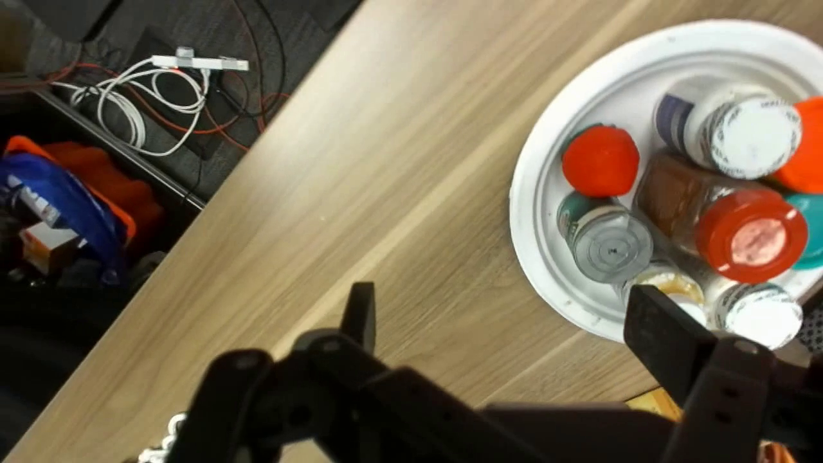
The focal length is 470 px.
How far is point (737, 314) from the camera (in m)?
0.26
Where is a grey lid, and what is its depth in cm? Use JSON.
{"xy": [613, 248], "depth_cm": 28.1}
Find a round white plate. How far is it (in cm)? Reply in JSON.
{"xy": [747, 50], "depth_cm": 27.2}
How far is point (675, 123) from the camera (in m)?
0.27
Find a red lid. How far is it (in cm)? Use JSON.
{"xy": [753, 230], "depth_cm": 22.3}
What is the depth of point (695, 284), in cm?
28.3
